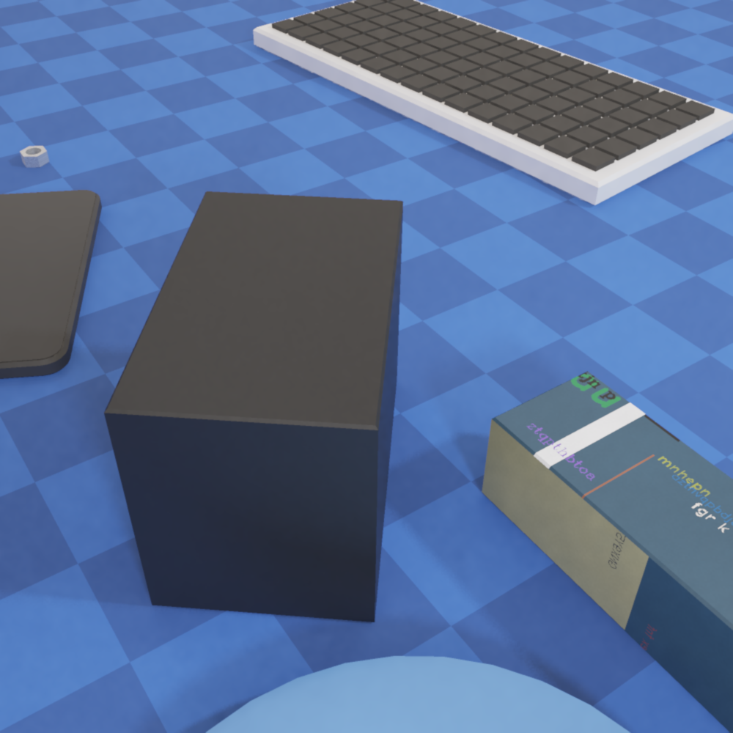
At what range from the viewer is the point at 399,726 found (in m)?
0.232

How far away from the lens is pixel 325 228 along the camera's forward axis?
0.288 m

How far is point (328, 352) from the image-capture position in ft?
0.783

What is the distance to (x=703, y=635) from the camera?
0.777ft

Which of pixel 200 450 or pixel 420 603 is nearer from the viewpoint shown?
pixel 200 450

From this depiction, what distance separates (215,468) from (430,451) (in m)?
0.113

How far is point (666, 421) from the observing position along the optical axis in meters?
0.338

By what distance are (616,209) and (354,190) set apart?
137 mm

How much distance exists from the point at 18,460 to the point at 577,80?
0.401m

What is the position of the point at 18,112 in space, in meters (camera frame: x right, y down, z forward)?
(-0.214, -0.156, 0.548)

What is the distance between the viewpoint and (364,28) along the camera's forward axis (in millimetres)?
616

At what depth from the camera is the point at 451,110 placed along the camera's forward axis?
52.0cm

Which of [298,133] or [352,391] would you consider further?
[298,133]

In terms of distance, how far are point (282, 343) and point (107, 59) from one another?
45.4cm

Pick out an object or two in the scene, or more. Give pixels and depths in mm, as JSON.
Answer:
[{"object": "nut", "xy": [34, 156], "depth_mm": 488}, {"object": "box", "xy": [266, 407], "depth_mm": 222}]

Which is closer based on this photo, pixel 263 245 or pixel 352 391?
pixel 352 391

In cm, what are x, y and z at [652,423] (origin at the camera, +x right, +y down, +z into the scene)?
(9.1, 1.8, 28.4)

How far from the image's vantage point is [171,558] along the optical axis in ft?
0.842
